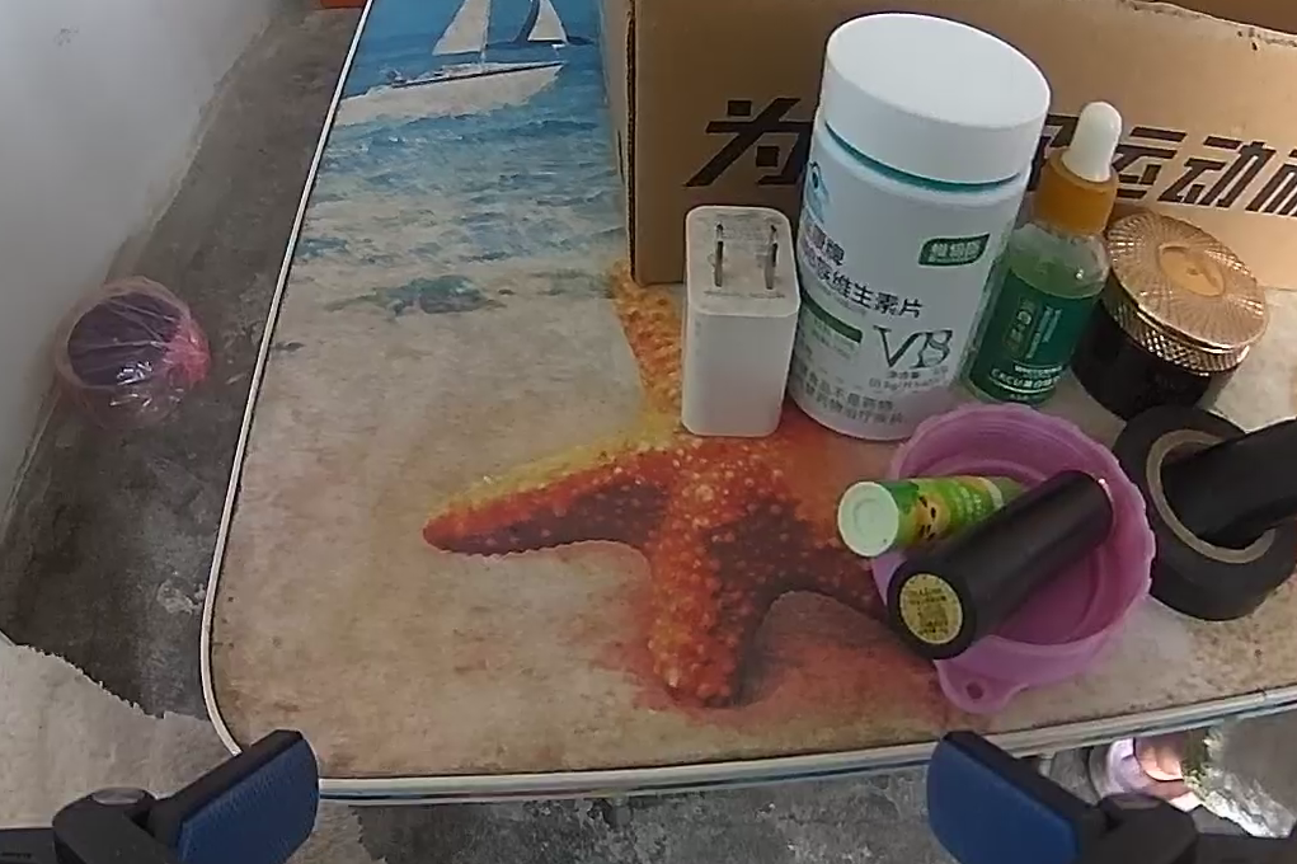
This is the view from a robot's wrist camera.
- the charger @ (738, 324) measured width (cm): 2.7
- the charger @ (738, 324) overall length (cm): 6.1
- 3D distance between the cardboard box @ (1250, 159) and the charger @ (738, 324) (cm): 19.0
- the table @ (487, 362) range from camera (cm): 27.3
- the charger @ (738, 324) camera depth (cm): 22.2
